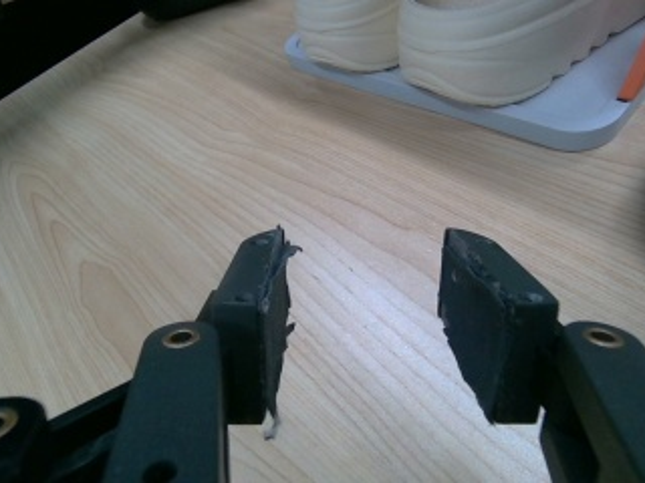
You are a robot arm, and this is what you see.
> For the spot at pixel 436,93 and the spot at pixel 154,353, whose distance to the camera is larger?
The spot at pixel 436,93.
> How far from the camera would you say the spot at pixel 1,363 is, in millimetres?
235 mm.
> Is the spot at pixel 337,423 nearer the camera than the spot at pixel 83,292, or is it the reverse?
The spot at pixel 337,423.
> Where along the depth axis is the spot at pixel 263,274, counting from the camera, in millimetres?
83 mm.
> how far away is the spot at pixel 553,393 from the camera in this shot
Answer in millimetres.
71 mm.
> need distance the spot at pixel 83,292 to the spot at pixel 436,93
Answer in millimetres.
232 mm.
